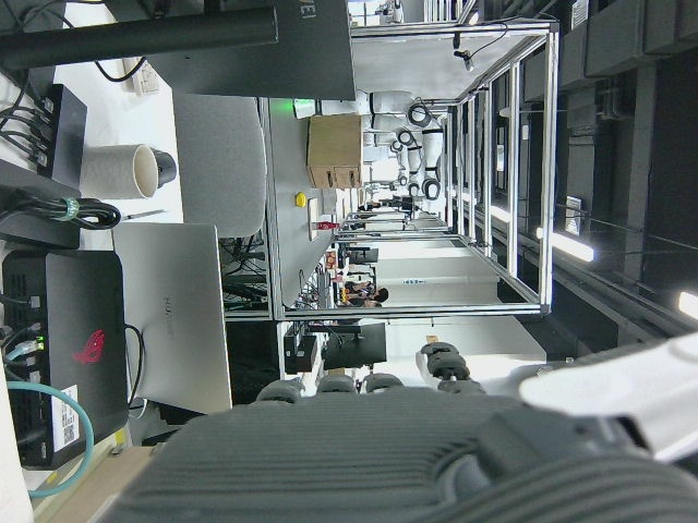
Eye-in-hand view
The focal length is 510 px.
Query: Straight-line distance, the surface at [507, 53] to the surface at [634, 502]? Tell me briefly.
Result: It comes to 279.3 cm.
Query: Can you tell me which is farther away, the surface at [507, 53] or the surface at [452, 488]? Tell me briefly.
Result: That would be the surface at [507, 53].
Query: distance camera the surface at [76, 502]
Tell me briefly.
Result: Estimated at 70.3 cm.
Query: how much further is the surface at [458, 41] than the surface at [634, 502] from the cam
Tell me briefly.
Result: by 200.4 cm
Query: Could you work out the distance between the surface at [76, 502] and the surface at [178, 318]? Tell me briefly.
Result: That's roughly 29.9 cm.
